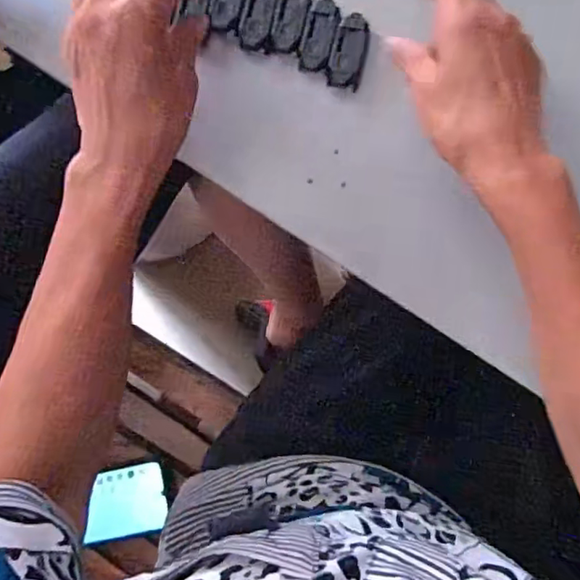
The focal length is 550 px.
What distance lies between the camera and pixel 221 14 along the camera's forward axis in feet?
1.265

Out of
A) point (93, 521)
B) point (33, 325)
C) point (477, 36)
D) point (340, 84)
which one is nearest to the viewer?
point (477, 36)

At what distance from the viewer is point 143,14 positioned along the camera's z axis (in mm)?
297

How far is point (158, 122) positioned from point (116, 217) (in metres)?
0.059

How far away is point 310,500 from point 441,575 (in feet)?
0.551

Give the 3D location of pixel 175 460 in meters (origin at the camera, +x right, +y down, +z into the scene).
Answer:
(-0.126, 0.191, 0.640)

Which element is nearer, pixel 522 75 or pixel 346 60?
pixel 522 75

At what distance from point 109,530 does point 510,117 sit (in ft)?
1.996

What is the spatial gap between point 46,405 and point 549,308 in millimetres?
294

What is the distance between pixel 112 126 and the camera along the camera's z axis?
1.028ft

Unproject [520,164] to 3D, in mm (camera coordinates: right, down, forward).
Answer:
(121, -67, 279)

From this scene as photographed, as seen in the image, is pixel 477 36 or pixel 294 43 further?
pixel 294 43

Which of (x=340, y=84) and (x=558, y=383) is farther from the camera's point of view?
(x=340, y=84)

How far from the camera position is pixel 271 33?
38.3 cm

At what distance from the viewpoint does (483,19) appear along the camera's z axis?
275mm

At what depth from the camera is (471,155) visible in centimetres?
29.1

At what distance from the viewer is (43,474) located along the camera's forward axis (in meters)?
0.340

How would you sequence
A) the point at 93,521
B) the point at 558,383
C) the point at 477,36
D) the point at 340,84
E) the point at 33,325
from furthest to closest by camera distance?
the point at 93,521, the point at 340,84, the point at 33,325, the point at 558,383, the point at 477,36

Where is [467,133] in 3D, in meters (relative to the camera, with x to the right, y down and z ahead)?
(0.096, -0.085, 0.288)

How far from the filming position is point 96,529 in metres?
0.645

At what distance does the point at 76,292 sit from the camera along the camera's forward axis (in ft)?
1.098

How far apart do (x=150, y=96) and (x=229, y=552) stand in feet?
0.790

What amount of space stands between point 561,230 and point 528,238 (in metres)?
0.017
